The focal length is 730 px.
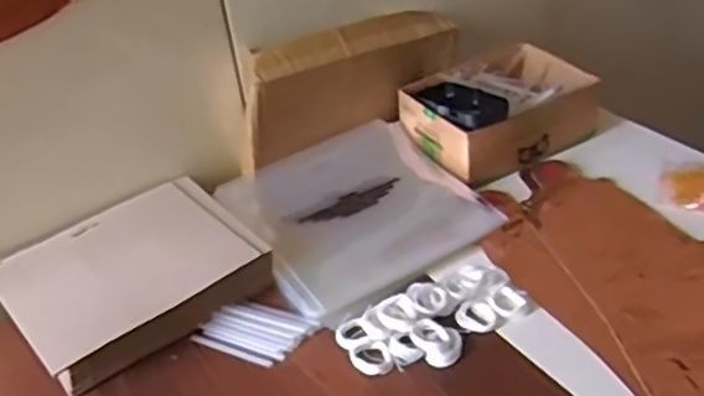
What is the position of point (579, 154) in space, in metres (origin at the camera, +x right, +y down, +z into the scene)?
(0.245, -0.047, 0.791)

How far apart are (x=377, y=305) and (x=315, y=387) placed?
0.090m

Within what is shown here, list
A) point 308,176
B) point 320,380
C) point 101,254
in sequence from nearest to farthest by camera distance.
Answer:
point 320,380, point 101,254, point 308,176

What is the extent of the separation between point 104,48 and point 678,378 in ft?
2.690

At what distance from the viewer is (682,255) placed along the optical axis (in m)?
0.675

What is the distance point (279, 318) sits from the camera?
0.638 meters

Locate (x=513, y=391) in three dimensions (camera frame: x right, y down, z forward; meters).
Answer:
(0.123, 0.148, 0.560)

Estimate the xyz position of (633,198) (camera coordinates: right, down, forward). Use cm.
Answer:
(27.8, 0.1, 72.4)

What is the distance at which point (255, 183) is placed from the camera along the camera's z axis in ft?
2.483

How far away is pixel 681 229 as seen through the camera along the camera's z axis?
0.686 m

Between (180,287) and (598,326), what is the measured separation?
1.162ft

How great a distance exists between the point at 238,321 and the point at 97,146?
1.348ft

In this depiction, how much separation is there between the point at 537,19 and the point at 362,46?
16.05 inches

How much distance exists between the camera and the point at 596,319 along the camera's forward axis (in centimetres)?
60.4

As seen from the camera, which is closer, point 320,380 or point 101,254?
point 320,380

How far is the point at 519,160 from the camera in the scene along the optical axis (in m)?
0.781

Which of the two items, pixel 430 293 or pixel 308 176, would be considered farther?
pixel 308 176

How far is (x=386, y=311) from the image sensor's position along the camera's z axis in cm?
62.1

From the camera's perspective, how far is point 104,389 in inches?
23.56

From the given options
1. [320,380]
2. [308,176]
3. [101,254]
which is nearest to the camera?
[320,380]

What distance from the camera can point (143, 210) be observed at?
715mm

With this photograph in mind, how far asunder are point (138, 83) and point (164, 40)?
0.242ft

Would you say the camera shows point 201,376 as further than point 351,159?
No
